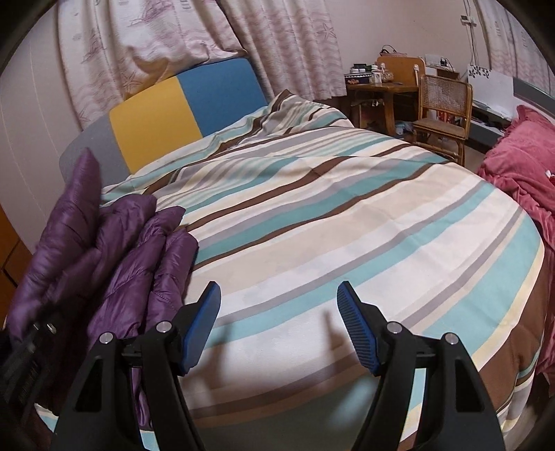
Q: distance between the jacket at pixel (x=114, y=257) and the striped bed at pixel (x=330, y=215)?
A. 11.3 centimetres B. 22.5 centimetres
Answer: B
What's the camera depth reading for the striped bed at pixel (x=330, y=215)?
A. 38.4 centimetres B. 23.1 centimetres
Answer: B
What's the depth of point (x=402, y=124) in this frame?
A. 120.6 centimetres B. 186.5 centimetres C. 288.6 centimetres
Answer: A
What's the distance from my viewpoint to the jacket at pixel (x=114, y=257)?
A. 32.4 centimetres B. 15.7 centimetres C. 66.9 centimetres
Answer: B
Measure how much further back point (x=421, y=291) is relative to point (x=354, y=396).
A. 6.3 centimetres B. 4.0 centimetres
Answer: B
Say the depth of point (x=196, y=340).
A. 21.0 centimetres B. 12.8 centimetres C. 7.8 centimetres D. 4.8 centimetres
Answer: C
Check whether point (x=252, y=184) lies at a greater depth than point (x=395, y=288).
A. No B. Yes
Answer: B
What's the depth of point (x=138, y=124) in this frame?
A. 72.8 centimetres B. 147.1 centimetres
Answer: A
